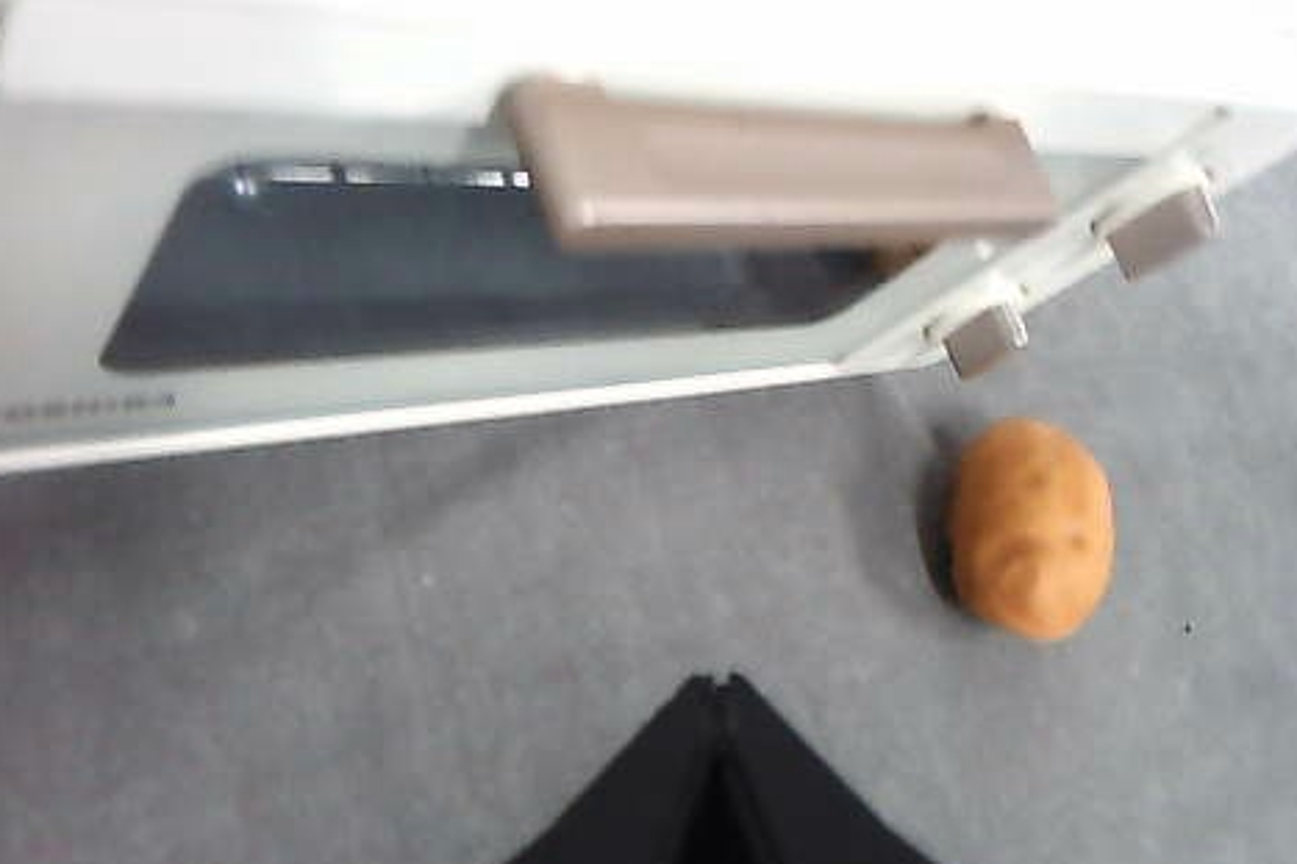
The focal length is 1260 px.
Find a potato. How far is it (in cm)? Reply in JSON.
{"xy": [1034, 523], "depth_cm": 46.5}
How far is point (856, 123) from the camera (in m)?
0.251
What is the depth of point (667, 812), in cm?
9.8
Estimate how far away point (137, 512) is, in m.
0.332
